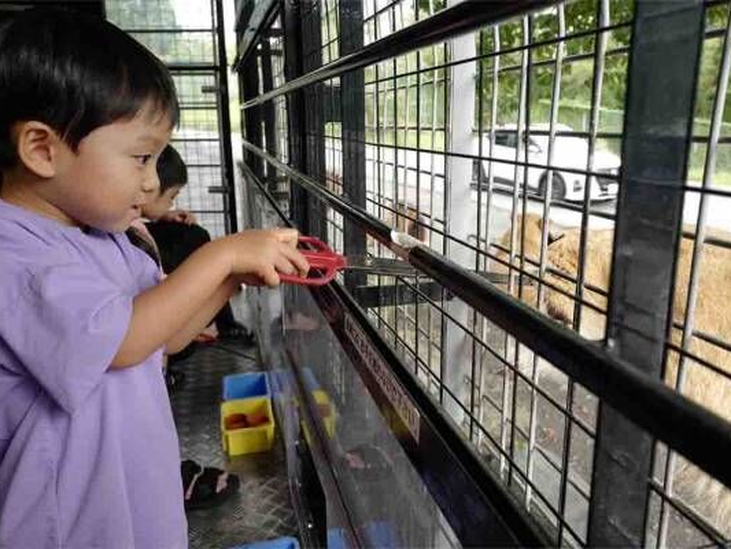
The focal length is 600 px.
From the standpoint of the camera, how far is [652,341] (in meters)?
0.39

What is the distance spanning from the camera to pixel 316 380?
134 cm

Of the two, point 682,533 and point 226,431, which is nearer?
point 682,533

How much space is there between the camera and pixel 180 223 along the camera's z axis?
9.59 feet

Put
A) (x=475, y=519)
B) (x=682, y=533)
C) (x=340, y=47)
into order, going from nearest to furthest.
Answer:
(x=475, y=519) → (x=682, y=533) → (x=340, y=47)

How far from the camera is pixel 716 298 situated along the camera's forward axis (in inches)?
49.6

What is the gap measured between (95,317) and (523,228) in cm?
56

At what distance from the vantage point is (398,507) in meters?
0.73

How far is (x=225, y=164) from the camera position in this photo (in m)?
4.05

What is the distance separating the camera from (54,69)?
2.38 ft

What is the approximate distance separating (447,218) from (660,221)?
0.95 meters

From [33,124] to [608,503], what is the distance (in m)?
0.73

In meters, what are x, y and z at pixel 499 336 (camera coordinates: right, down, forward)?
(0.30, 0.14, 1.34)

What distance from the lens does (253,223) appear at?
3016 millimetres

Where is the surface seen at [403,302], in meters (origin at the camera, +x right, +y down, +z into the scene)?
(0.09, 0.07, 1.40)

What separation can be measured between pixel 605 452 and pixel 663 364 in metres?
0.07

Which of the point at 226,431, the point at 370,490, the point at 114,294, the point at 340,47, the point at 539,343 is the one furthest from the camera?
the point at 226,431

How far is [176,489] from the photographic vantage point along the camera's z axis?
1004 mm

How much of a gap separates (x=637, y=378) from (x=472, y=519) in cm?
27

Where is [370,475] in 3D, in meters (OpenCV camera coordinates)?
(0.01, 0.29, 0.87)

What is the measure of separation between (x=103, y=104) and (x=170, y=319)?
274 mm

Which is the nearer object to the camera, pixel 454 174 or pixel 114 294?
pixel 114 294

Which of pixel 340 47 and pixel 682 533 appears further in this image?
pixel 340 47
